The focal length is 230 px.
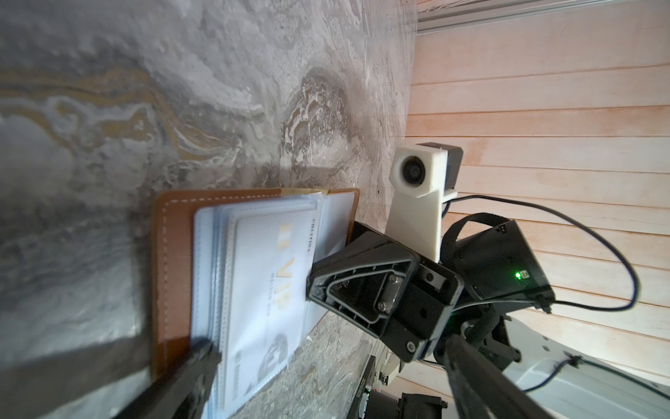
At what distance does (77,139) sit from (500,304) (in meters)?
0.293

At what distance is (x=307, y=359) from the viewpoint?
0.664ft

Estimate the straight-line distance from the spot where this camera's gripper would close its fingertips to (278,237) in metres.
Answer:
0.053

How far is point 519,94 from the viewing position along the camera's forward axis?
554 millimetres

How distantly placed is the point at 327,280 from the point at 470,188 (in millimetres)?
604

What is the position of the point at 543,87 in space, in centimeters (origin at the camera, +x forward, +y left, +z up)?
(53.5, -49.4, 27.6)

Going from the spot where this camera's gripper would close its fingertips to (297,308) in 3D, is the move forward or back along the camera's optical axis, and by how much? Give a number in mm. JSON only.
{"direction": "forward", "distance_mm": 51}

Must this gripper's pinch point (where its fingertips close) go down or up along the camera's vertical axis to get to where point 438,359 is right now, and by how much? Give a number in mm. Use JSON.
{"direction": "down", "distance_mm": 78}

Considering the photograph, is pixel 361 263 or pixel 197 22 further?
pixel 361 263

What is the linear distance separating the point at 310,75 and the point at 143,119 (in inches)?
4.30

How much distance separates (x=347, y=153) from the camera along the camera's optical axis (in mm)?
231

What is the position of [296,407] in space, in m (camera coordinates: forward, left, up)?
(0.194, 0.026, -0.147)

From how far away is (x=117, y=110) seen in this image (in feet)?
0.213

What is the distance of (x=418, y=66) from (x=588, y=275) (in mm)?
623

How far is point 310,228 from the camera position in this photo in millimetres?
144

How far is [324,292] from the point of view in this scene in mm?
153

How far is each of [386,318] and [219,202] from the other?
5.53 inches

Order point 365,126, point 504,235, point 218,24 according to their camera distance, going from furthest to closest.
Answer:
point 365,126
point 504,235
point 218,24

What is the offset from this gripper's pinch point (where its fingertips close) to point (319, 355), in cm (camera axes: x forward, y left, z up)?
(13.3, 0.7, -7.5)

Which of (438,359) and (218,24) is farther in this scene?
(438,359)

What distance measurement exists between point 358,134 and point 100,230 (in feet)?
0.756

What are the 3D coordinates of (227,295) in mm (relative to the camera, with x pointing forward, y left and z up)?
(96, 41, -30)

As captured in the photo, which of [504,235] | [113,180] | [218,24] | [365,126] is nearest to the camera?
[113,180]

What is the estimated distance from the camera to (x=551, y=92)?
53.1 centimetres

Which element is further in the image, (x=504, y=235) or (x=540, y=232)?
(x=540, y=232)

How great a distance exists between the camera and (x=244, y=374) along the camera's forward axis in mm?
115

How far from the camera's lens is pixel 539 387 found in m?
0.232
